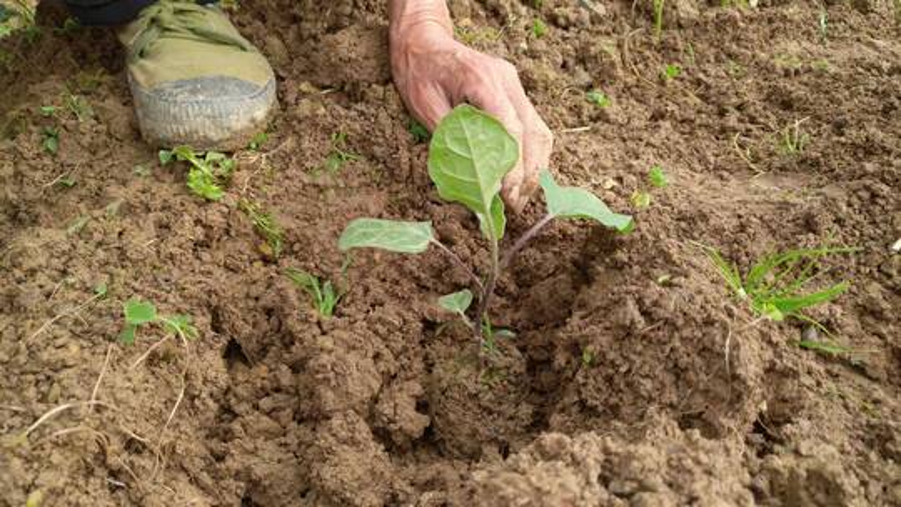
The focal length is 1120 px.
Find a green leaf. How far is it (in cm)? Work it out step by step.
Position in the image: (471, 159)
Edge pixels: (466, 105), (496, 237)
Apparent span = √((496 - 466)² + (237 - 105)²) = 135 px
Physical span ≈ 7.5 cm
Depth = focal length · physical span / apparent span = 1120 · 7.5 / 135 = 62.2 cm
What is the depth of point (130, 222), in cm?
73.4
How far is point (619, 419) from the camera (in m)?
0.61
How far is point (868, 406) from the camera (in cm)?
62.0
